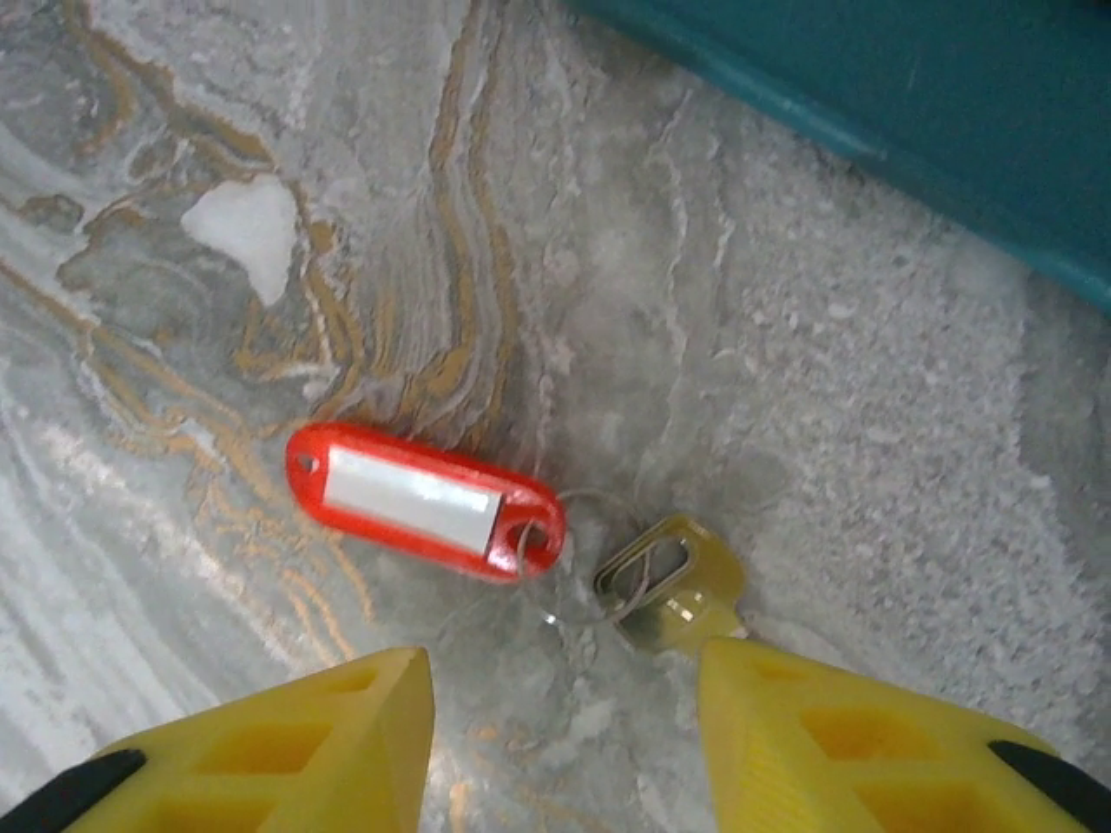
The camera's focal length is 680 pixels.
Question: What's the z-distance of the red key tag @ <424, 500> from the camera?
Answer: 4.4 in.

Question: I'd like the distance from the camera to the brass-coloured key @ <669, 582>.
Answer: 4.7 in.

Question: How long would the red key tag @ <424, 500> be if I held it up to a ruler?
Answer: 1.9 in.

